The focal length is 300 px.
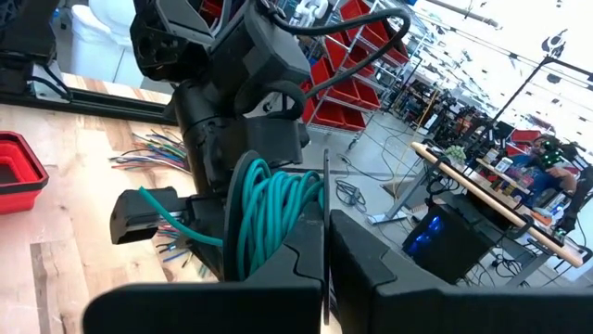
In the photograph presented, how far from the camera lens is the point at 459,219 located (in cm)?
220.0

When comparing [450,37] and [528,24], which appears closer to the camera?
[528,24]

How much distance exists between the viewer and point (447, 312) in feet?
0.120

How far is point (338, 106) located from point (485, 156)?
5.509 feet

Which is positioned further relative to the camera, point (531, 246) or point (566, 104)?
point (566, 104)

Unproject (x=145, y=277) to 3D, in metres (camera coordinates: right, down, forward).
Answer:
(-0.198, 0.142, 0.389)

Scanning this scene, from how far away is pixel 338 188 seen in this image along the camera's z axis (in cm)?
283.2

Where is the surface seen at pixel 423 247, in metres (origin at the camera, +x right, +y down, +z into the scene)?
(0.999, 0.621, 2.369)

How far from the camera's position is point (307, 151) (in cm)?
319.9

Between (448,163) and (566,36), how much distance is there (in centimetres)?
311.9

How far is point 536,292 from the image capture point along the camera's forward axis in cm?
3.5

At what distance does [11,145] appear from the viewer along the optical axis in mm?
410

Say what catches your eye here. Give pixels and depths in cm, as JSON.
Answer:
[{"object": "teal coil", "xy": [273, 209], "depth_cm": 11.3}]

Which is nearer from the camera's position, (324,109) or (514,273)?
(514,273)

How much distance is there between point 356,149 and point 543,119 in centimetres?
264.4

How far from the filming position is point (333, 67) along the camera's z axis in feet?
9.849

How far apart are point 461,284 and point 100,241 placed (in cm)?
257.6

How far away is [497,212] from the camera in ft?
6.918
